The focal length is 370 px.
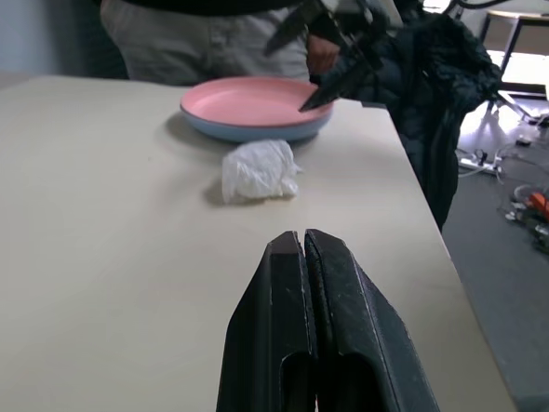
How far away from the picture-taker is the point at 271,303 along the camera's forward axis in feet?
0.217

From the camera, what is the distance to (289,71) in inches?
29.59

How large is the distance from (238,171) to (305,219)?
0.215ft

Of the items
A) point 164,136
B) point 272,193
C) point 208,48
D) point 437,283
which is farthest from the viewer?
point 208,48

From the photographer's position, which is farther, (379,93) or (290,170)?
(379,93)

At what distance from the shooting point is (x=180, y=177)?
342 millimetres

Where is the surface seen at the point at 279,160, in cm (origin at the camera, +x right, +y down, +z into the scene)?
(0.4, -3.8, 31.2)

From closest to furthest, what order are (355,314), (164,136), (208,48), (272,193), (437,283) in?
(355,314) < (437,283) < (272,193) < (164,136) < (208,48)

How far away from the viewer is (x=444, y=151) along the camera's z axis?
2.955 feet

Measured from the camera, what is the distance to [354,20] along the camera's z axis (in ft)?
0.974

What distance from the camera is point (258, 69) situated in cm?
74.8

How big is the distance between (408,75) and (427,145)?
0.576 feet

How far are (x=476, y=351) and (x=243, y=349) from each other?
0.184 m

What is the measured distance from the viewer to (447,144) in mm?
897

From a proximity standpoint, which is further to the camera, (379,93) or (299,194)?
(379,93)

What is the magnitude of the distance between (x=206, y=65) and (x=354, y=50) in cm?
52.0

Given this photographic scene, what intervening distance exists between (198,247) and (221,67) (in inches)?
23.46

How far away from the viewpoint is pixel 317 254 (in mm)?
79

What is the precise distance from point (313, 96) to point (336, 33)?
61mm

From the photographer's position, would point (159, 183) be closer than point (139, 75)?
Yes

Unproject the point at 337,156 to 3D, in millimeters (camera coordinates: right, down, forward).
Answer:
(67, -52, 394)

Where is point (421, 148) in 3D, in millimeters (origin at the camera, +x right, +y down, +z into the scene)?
(360, -142, 913)

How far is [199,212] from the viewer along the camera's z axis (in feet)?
0.961
